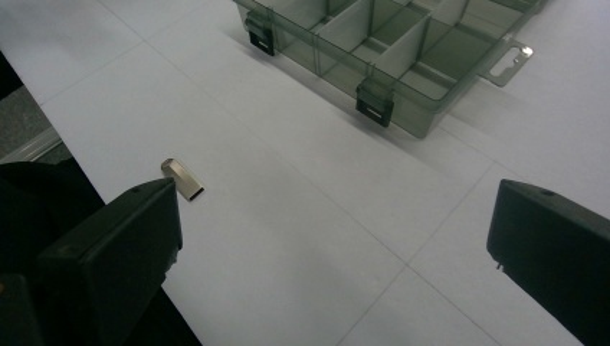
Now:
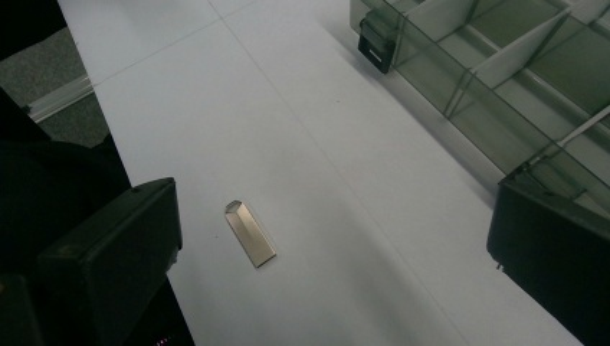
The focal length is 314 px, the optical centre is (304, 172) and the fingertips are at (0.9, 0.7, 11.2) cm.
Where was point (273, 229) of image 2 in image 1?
[199, 172]
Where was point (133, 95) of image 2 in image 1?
[77, 105]
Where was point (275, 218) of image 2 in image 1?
[200, 164]
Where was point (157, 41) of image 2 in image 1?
[93, 63]
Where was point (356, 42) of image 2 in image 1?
[248, 38]
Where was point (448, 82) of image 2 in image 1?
[308, 48]
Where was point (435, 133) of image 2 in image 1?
[312, 88]
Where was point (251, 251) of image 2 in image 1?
[183, 189]
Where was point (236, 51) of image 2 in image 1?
[159, 61]
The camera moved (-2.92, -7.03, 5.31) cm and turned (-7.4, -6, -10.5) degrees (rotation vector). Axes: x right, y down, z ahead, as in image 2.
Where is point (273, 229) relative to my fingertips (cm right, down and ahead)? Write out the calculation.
Match in image 1: (199, 172)
Lens distortion: small
With the camera's turn undone = (199, 172) rotated by (7.4, 6, 10.5) degrees = (239, 116)
Parallax in y = 116 - 229 = -113 px
Pixels from centre = 116 - 172 = -56 px
Depth = (focal length × move down - pixels from centre × move ahead) / parallax = (314 × (-7.03) - (-56) × 5.31) / (-113) = (-2207.42 - (-297.36)) / (-113) = -1910.06 / (-113) = 16.9 cm
Right of the camera = (x - centre x) × depth / focal length = (273 - 304) × 16.9 / 314 = -1.7 cm
Down from the camera = (y - centre y) × depth / focal length = (229 - 172) × 16.9 / 314 = 3.1 cm
From the fingertips = (right, down, depth) - fingertips = (-1.7, 3.1, 16.9) - (0.9, 0.7, 11.2) = (-2.6, 2.4, 5.7) cm
Between the fingers? no
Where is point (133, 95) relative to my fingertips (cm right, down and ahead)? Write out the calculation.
Match in image 1: (77, 105)
Lens distortion: small
With the camera's turn undone = (77, 105) rotated by (7.4, 6, 10.5) degrees = (134, 30)
Parallax in y = 30 - 95 = -65 px
Pixels from centre = 30 - 172 = -142 px
Depth = (focal length × move down - pixels from centre × move ahead) / parallax = (314 × (-7.03) - (-142) × 5.31) / (-65) = (-2207.42 - (-754.02)) / (-65) = -1453.4 / (-65) = 22.4 cm
Right of the camera = (x - centre x) × depth / focal length = (133 - 304) × 22.4 / 314 = -12.2 cm
Down from the camera = (y - centre y) × depth / focal length = (95 - 172) × 22.4 / 314 = -5.5 cm
From the fingertips = (right, down, depth) - fingertips = (-12.2, -5.5, 22.4) - (0.9, 0.7, 11.2) = (-13.1, -6.2, 11.2) cm
Between the fingers? no
